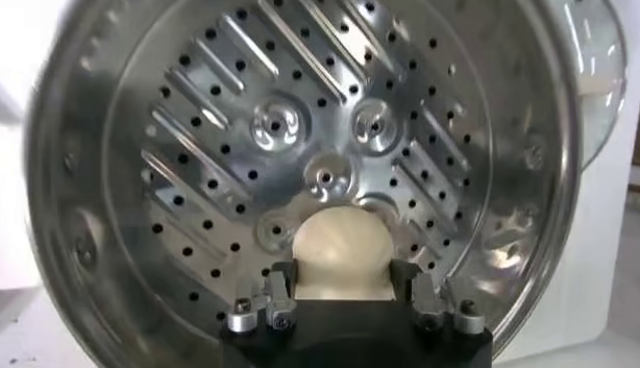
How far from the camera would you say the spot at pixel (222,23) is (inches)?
Somewhere near 8.3 in.
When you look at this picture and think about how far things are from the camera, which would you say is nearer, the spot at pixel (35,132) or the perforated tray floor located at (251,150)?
The nearer one is the spot at pixel (35,132).
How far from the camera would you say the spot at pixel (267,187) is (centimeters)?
Roughly 23.7 cm from the viewpoint.
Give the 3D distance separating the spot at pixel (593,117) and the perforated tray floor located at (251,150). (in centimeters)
50.7 cm or so.
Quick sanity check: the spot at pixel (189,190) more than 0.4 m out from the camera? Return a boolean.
false
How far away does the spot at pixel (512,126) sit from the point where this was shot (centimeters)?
Looks like 24.9 cm.
